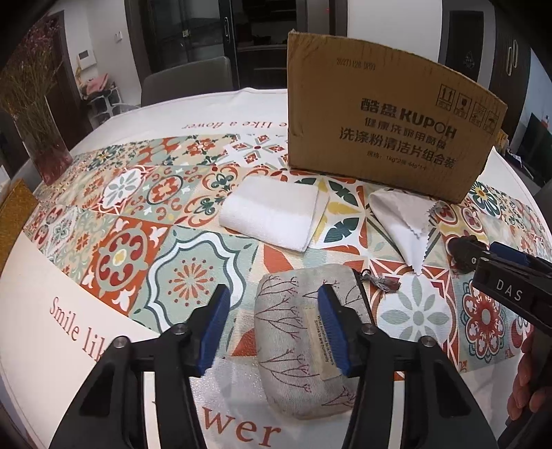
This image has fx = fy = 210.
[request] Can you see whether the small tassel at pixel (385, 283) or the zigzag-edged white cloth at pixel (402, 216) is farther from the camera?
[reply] The zigzag-edged white cloth
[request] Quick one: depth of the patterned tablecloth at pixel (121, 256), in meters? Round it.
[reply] 0.17 m
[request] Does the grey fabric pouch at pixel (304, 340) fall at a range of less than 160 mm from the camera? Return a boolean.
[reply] True
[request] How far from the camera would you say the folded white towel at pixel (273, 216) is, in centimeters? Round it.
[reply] 18 cm
